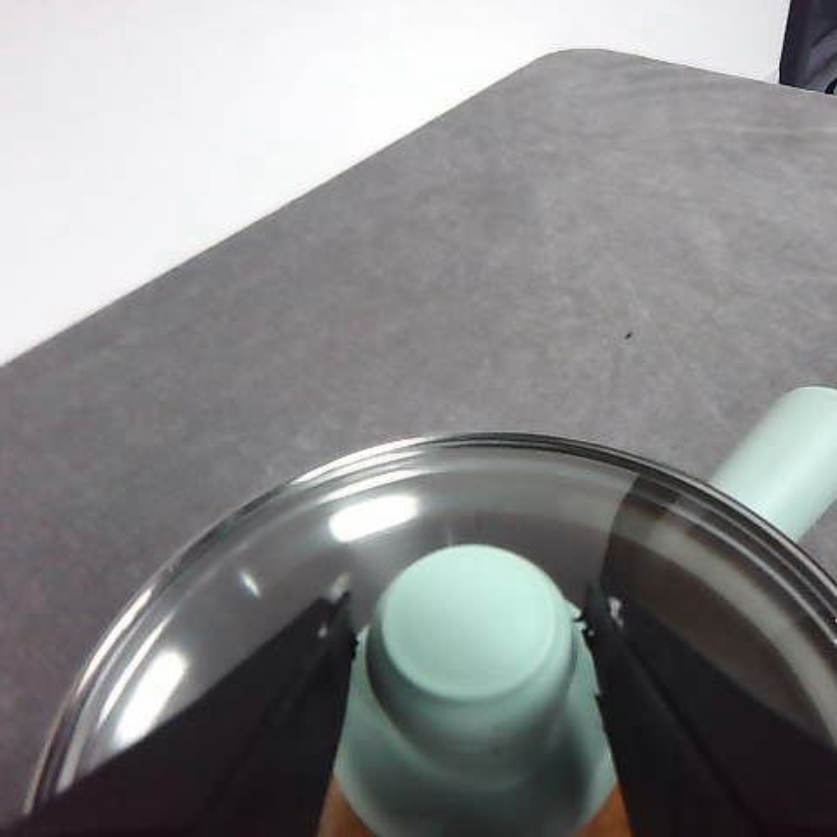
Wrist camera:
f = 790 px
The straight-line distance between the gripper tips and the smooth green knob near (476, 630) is 0.8 centimeters.
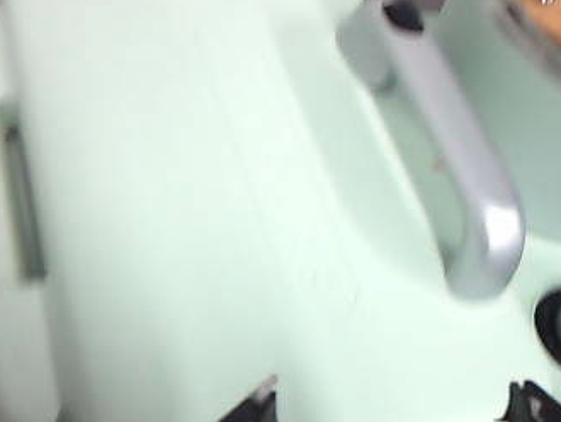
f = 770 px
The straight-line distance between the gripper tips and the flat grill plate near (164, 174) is 17.7 centimeters.
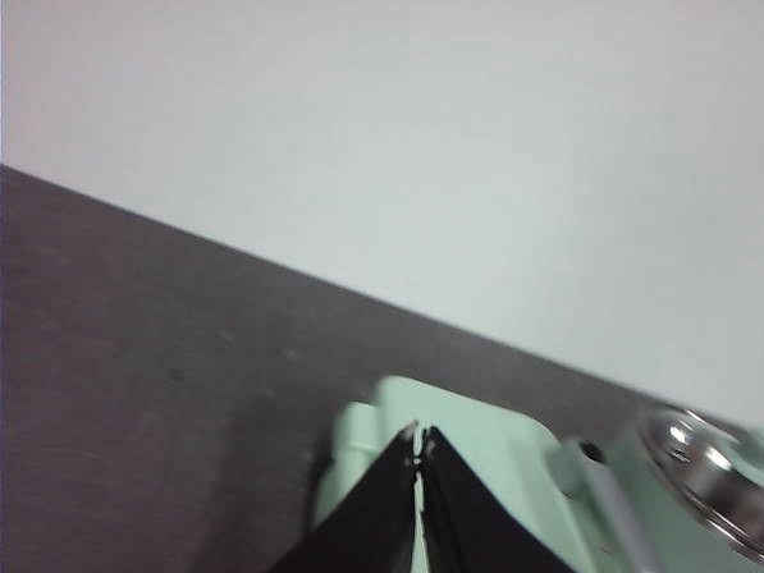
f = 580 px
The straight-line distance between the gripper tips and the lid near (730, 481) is 39.3 centimeters.
